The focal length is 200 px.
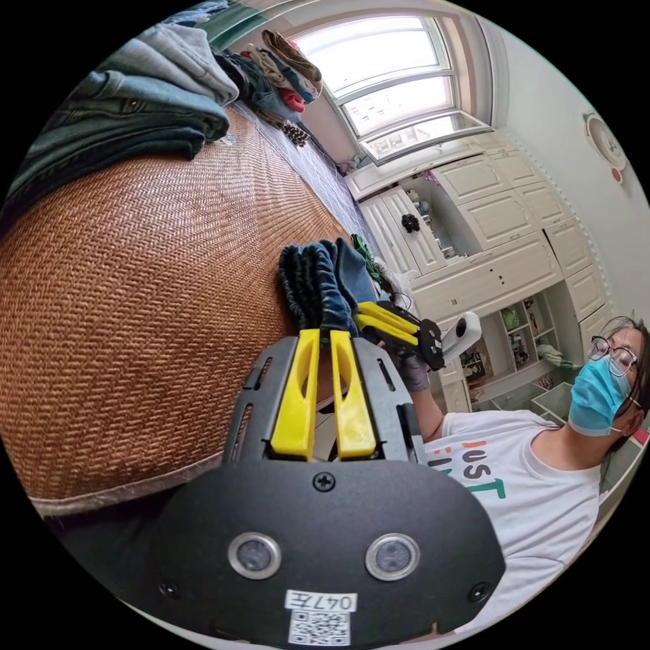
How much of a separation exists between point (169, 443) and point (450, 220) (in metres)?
3.232

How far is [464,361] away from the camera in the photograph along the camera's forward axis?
243.7 centimetres

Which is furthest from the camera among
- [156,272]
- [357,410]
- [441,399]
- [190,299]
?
[441,399]

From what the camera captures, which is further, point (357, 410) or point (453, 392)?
point (453, 392)

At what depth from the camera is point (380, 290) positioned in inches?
61.05

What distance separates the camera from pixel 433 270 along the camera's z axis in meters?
1.999

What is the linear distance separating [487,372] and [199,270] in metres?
3.480

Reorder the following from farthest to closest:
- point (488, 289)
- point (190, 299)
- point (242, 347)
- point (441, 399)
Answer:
1. point (441, 399)
2. point (488, 289)
3. point (242, 347)
4. point (190, 299)

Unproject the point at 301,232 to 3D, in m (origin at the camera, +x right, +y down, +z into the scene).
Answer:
(-0.063, -0.246, 0.485)

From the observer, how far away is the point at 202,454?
12.7cm

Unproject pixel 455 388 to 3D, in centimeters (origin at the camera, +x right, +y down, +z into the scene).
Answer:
(151.6, 72.1, 188.4)

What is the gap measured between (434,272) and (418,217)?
2.494ft

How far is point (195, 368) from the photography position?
0.465 feet

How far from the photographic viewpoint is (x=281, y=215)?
0.409 meters

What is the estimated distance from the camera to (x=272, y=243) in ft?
1.048

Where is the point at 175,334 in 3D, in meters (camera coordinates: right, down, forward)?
(-0.119, 0.007, 0.129)

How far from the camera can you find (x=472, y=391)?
229.3cm

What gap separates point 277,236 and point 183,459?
1.214 feet

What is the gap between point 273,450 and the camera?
0.061 metres

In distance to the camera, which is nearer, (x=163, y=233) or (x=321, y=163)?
(x=163, y=233)

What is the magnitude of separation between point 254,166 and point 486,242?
8.194ft

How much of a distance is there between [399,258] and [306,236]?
2007 mm
